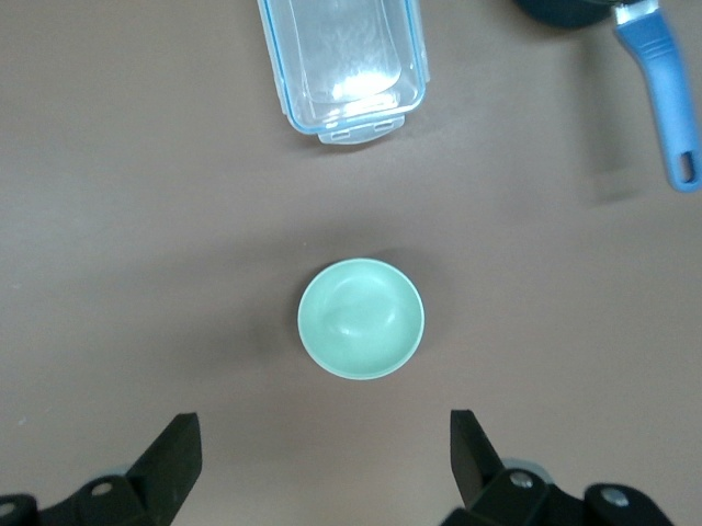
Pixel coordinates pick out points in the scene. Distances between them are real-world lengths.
How far is the point at (613,315) from the point at (355,197)? A rough figure will do.

The point at (613,315) and the point at (355,197) are 33 cm apart.

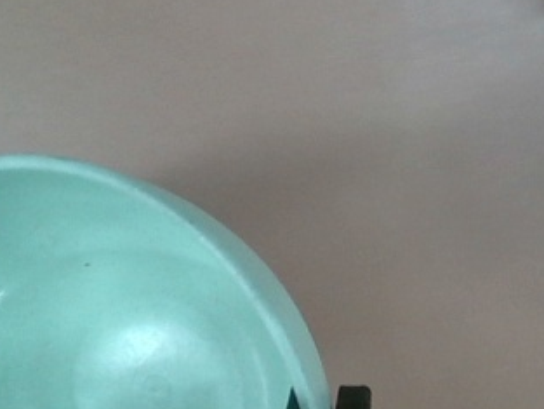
How far is the point at (539,47) from the point at (134,143)? A rough figure will do.

The point at (539,47) and the point at (134,143) are 23 cm apart.

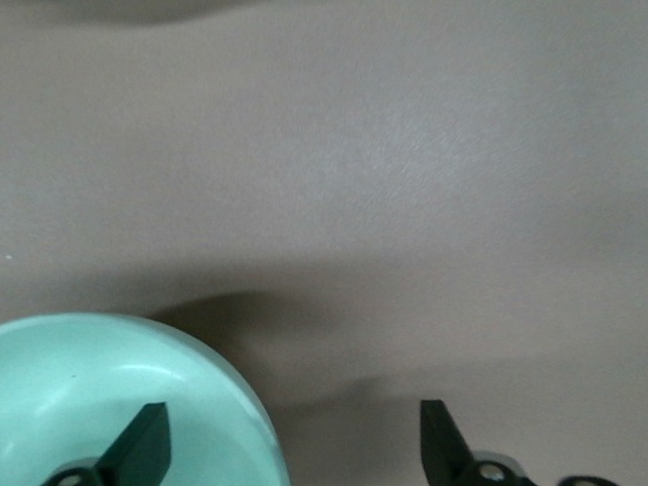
How far is the point at (136,69) from the point at (224,113)? A rough figure will do.

The point at (136,69) and the point at (224,113) are 4 cm apart.

